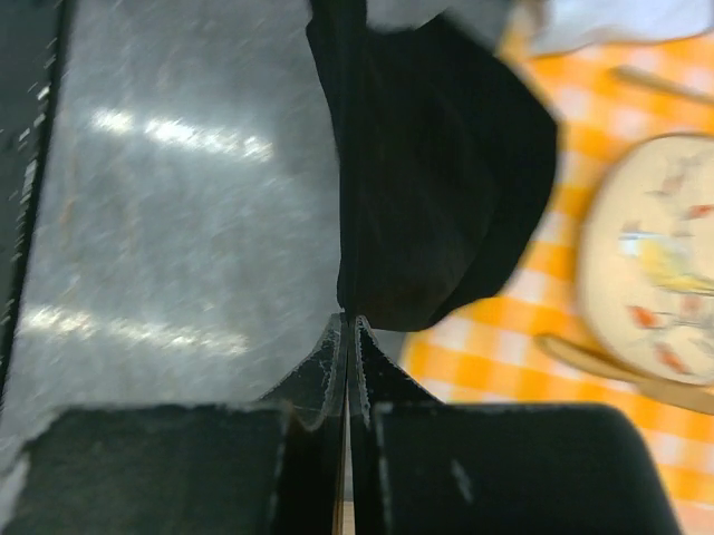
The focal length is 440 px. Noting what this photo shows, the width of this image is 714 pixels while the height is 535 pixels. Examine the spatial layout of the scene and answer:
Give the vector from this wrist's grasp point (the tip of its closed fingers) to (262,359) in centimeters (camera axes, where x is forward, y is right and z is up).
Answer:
(17.2, -6.6, -4.6)

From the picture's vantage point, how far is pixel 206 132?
0.313 metres

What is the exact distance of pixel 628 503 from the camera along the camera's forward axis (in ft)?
0.099

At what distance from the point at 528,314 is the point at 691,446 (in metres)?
0.187

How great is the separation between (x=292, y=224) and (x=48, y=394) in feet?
0.685

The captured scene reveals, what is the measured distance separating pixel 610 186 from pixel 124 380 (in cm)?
39.1

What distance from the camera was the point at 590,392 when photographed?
0.351m

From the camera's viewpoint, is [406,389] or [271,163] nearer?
[406,389]

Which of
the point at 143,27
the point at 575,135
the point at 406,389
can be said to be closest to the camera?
the point at 406,389

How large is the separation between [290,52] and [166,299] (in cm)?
20.1

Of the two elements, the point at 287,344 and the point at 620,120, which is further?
the point at 620,120

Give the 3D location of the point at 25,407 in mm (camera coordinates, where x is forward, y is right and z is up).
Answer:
(301, -230, -97)

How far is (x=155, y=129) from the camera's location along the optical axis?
30.9 centimetres

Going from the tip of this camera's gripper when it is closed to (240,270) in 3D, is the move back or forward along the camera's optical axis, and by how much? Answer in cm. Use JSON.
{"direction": "forward", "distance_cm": 16.9}

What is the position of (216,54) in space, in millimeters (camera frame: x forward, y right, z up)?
(313, -100, 155)

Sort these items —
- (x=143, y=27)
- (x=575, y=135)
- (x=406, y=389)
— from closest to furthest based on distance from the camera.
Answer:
1. (x=406, y=389)
2. (x=143, y=27)
3. (x=575, y=135)

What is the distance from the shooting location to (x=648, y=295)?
34.8cm

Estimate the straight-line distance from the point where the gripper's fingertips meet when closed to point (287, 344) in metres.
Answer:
0.184

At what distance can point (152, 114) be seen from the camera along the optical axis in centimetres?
30.8

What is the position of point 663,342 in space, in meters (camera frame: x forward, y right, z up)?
(0.349, 0.249, -0.060)

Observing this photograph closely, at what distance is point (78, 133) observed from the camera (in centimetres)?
30.3

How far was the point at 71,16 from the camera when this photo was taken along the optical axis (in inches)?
11.85

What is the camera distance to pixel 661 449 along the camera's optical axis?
0.360 metres

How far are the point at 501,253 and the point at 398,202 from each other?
3.50 inches

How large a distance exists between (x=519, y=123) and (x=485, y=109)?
2.8 cm

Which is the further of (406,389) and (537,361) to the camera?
(537,361)

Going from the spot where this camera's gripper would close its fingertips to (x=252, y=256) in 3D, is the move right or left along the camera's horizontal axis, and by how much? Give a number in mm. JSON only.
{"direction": "left", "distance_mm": 73}
